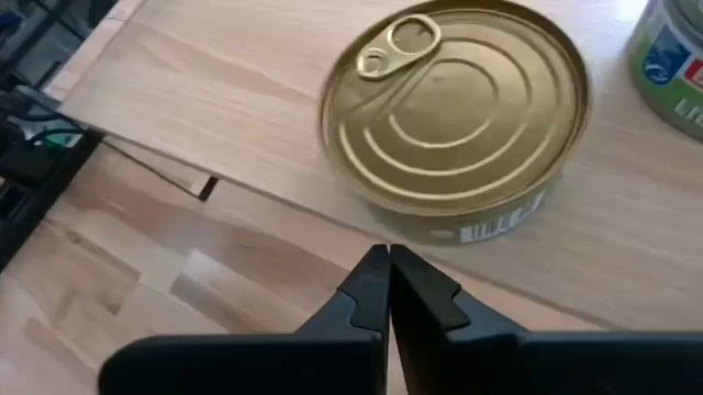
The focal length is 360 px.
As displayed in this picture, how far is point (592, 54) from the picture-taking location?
146 mm

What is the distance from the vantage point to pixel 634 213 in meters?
0.120

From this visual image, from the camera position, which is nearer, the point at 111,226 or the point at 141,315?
the point at 141,315

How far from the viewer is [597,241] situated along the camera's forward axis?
0.396 feet

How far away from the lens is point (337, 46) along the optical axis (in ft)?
0.619

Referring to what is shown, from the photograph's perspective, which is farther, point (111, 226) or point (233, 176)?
point (111, 226)

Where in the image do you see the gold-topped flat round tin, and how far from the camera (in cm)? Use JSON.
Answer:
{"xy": [456, 115], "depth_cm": 11.5}

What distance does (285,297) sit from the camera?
0.293 m

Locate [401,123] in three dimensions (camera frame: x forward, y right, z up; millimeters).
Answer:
(120, 15, 25)

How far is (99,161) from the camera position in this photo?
42.7cm

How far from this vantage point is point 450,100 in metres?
0.117

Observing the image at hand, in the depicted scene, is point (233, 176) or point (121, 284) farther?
point (121, 284)

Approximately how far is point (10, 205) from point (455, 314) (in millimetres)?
534

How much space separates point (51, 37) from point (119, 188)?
245.8 cm

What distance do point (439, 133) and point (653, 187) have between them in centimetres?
7.7

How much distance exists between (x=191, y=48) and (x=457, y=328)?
230 mm

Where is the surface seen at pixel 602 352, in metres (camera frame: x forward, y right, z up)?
(0.035, 0.024, -0.016)

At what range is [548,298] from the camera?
11.9 cm
